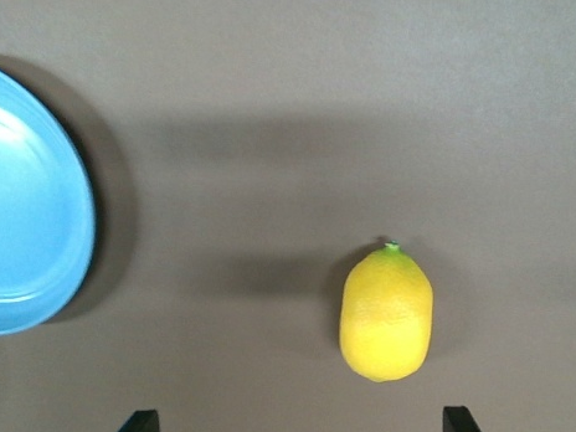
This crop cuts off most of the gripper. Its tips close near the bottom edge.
51 millimeters forward along the gripper axis — would that still leave it short of the lemon? Yes or no? Answer: yes
To aim straight at the lemon, how far up or down in the gripper's frame should the gripper travel? Measure in millimeters. Answer: 1 up
So is the lemon left of the fingers, or right of them? Answer: right
